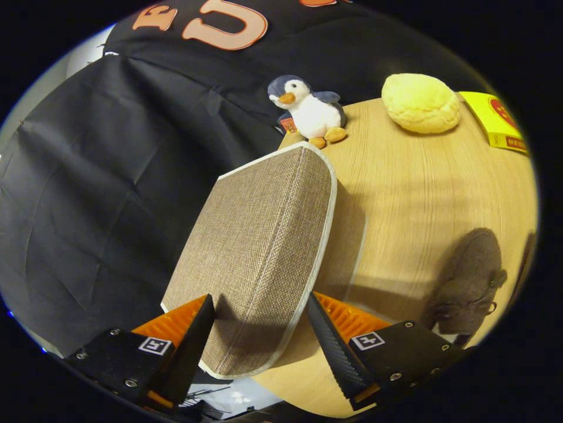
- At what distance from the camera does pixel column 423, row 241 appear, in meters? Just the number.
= 0.209
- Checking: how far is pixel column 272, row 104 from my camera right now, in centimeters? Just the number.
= 76.7
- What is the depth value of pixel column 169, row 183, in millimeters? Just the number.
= 664
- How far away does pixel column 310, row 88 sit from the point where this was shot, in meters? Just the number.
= 0.366
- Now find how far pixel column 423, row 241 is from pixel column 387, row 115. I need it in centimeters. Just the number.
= 34.2
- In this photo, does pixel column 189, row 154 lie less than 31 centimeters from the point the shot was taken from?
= No
